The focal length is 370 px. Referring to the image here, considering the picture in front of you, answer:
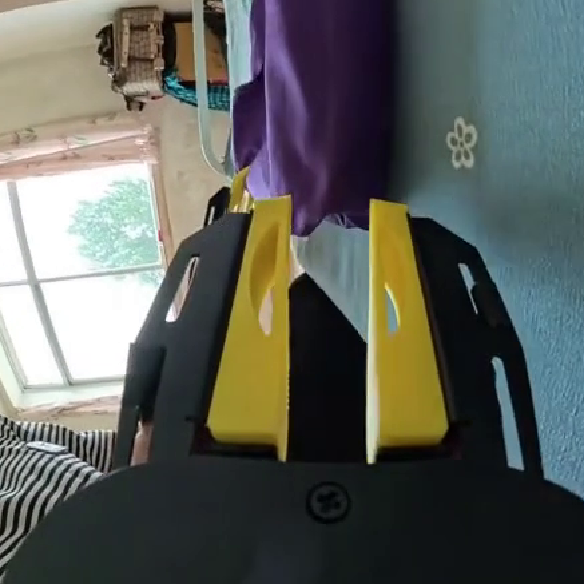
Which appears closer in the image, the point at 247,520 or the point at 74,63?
the point at 247,520

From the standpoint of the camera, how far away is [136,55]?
1.70m

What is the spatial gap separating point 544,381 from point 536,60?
4.16 inches

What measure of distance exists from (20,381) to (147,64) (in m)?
3.41

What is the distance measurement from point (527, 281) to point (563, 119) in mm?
55

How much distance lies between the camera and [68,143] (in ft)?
7.82

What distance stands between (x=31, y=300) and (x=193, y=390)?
383.9 cm

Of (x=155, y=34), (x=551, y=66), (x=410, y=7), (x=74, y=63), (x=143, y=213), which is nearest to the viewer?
(x=551, y=66)

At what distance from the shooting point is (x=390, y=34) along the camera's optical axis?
157 millimetres

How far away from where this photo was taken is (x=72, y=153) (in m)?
2.44

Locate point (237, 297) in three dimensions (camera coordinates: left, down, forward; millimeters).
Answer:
(13, 1, 87)

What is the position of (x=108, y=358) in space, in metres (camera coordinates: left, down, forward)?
(1.789, 0.707, 3.495)

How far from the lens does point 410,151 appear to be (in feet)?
0.55

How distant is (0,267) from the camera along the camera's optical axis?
288.5 centimetres

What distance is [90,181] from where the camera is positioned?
2710 millimetres

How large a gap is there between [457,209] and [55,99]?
3113mm

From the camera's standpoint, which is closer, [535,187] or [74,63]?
[535,187]

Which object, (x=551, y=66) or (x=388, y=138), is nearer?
(x=551, y=66)

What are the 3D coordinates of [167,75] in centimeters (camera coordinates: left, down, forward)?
(75.4, -120.3, 185.9)

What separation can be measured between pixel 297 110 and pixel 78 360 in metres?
3.97

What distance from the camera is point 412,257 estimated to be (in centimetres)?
9.4

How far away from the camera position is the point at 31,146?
2309mm

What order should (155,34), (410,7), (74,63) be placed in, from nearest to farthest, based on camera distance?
(410,7)
(155,34)
(74,63)
